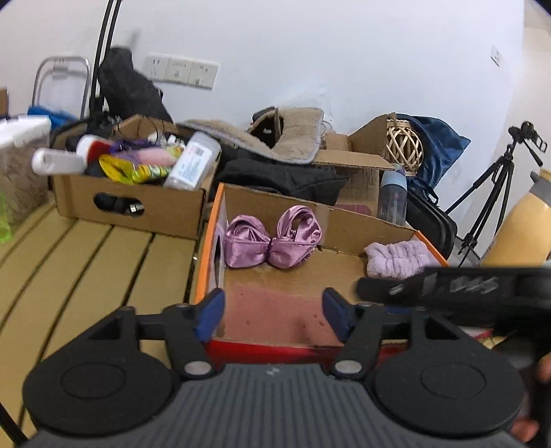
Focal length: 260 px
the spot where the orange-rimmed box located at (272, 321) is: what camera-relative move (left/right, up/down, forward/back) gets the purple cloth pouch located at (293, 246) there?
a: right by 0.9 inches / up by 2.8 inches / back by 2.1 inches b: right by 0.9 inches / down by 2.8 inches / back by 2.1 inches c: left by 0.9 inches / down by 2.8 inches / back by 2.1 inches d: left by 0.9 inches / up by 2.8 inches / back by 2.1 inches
c
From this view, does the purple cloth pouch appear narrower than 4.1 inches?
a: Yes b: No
a
